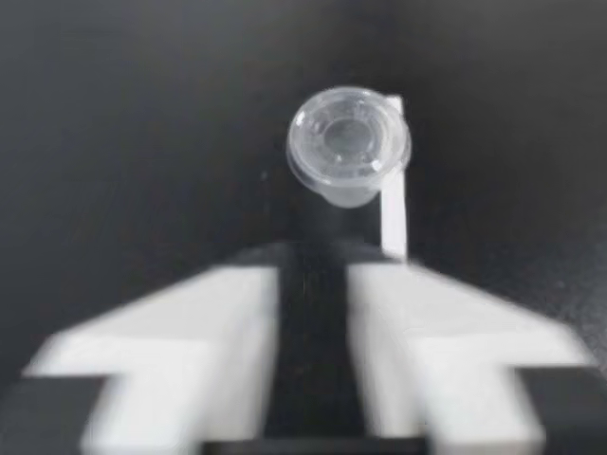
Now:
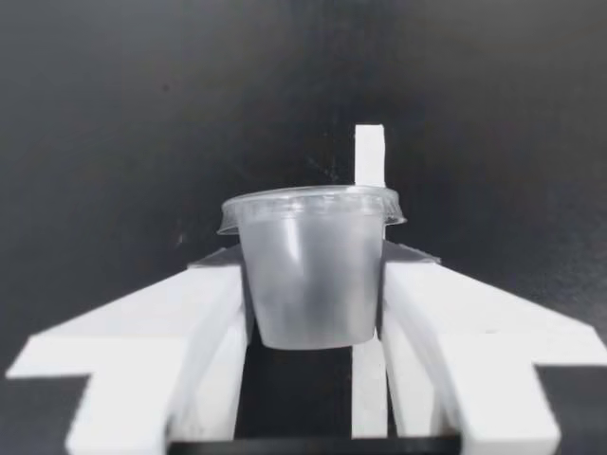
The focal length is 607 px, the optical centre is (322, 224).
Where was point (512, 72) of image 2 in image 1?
[492, 53]
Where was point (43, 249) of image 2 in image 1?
[172, 182]
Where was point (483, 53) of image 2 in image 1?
[471, 41]
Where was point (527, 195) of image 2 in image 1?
[502, 138]
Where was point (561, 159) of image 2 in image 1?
[526, 113]
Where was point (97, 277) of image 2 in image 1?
[210, 198]
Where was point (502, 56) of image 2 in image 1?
[485, 42]
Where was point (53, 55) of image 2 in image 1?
[166, 50]
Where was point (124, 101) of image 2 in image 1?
[219, 81]
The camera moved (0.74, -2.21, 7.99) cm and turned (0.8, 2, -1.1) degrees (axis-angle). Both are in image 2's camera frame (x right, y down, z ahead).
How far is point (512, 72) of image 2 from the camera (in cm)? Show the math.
Same point in image 1: (492, 53)
Lens distortion: small
With the camera's turn undone = (492, 53) rotated by (-0.8, -2, 1.1) degrees = (472, 67)
Parallax in x = 472 - 512 = -40 px
Pixels from centre = 472 - 322 = 150 px
Depth = (focal length × move right - pixels from centre × move ahead) / parallax = (607 × 0.74 - 150 × 7.99) / (-40) = (449.18 - 1198.5) / (-40) = -749.32 / (-40) = 18.7 cm
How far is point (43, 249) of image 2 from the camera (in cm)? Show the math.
Same point in image 1: (172, 182)
Lens distortion: small
With the camera's turn undone = (172, 182) rotated by (-0.8, -2, 1.1) degrees = (150, 187)
Parallax in x = 150 - 43 = 107 px
Pixels from centre = 150 - 322 = -172 px
Depth = (focal length × move right - pixels from centre × move ahead) / parallax = (607 × 0.74 - (-172) × 7.99) / 107 = (449.18 - (-1374.28)) / 107 = 1823.46 / 107 = 17.0 cm
